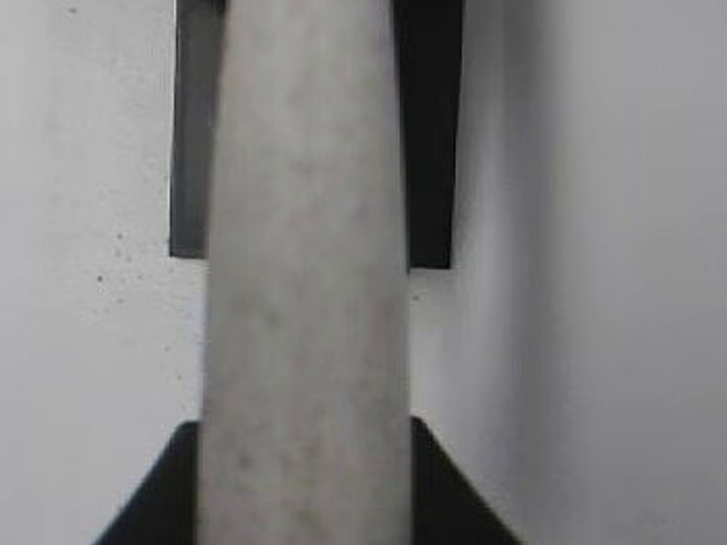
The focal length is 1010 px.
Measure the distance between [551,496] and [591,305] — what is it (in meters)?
0.054

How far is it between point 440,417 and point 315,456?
20.3cm

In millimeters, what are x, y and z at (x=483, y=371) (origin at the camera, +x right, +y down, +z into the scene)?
(33, 28, 284)

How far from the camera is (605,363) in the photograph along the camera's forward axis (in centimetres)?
28.4

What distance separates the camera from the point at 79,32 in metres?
0.281

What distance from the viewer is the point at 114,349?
0.930ft

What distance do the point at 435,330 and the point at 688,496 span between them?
0.272 ft

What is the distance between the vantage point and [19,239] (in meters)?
0.282

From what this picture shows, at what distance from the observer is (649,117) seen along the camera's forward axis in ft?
0.923

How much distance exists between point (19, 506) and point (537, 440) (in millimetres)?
147

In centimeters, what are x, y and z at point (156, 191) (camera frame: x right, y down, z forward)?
(-5.8, -2.3, 28.2)

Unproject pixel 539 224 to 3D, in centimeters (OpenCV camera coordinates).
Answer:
(4.8, -1.3, 28.2)

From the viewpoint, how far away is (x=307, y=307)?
8.5 cm

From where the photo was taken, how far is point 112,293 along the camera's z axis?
0.283 metres

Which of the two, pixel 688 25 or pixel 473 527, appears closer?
pixel 473 527

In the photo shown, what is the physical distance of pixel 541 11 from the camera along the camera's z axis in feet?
0.920

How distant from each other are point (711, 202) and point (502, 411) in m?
0.080

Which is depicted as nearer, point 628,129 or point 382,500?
point 382,500

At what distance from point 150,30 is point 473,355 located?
0.418ft

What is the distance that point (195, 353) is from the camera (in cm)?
28.4
